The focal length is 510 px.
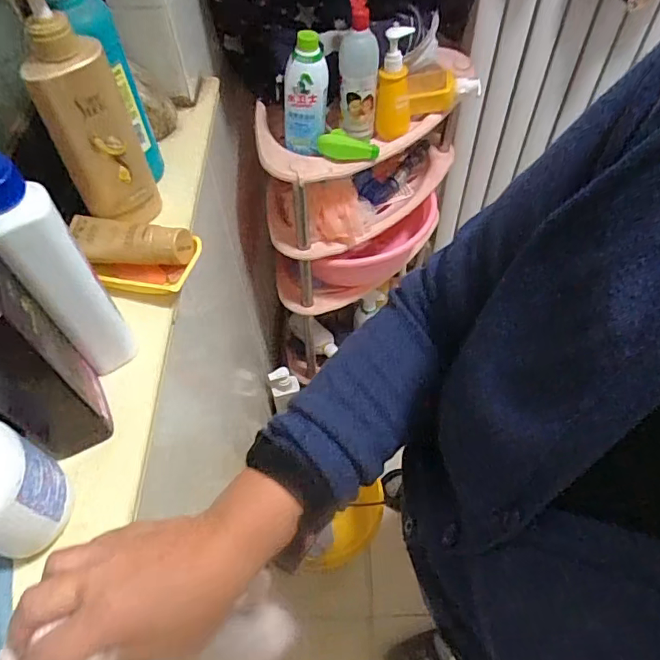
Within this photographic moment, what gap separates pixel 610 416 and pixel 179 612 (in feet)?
0.862

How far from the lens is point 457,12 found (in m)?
0.948

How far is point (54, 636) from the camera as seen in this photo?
0.277m

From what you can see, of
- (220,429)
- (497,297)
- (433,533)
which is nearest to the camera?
(497,297)

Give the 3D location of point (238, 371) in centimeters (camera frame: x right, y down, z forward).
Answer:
(-22.3, 10.3, 124.4)

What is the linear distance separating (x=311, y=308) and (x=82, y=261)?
75.2cm

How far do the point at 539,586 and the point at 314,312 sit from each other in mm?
898

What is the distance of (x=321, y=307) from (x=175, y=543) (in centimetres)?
83.1

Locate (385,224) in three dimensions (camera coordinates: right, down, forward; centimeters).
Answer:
(11.0, -20.8, 101.1)

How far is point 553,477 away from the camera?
0.777 feet

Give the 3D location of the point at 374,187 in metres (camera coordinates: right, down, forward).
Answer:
(0.090, -0.287, 1.036)

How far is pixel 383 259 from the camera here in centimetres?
100.7

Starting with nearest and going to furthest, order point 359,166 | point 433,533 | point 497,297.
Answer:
point 497,297, point 433,533, point 359,166

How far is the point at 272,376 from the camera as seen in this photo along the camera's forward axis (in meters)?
1.263

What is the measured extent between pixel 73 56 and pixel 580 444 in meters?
0.456

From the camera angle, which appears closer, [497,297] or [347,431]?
[497,297]

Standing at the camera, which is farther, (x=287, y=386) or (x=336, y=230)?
(x=287, y=386)

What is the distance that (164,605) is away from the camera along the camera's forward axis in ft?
0.987

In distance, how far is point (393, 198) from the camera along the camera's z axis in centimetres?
103.3

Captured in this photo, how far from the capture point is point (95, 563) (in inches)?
12.00

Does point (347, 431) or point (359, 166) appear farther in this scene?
point (359, 166)

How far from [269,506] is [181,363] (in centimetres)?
88.1

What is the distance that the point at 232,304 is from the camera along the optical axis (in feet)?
3.746
